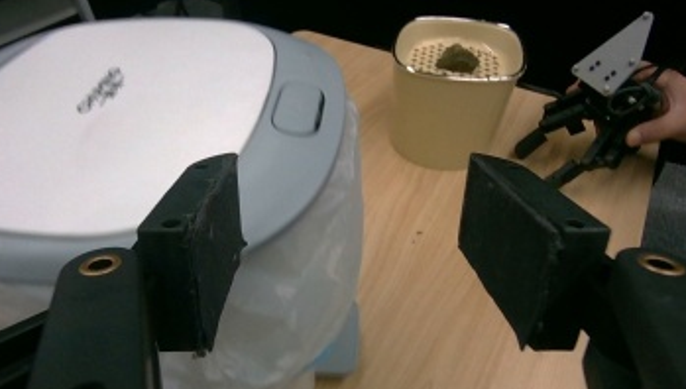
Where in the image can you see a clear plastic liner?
[297,285]

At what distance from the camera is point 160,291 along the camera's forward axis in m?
0.075

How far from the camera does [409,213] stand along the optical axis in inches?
19.07

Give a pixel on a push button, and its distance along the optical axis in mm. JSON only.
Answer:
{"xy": [297, 111], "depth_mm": 193}

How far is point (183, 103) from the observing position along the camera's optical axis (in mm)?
194

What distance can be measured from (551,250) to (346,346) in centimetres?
29.1

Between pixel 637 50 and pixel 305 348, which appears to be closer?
pixel 305 348

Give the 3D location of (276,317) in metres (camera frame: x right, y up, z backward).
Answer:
(-0.026, -0.048, -0.164)

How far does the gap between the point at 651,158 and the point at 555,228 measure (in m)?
0.589

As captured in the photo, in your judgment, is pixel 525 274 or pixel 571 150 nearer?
pixel 525 274

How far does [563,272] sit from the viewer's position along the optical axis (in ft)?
0.251

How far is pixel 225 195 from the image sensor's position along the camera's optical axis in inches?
3.74

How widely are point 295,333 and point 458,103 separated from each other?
1.170 ft

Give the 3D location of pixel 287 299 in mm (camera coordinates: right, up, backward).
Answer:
(-22, -41, -167)

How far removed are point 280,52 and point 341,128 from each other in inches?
2.72

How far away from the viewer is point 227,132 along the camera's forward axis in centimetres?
18.0

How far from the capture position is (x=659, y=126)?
451mm

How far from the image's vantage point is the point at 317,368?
12.96 inches

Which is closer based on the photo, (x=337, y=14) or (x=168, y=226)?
(x=168, y=226)

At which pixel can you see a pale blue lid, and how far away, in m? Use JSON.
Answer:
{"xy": [93, 120], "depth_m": 0.184}
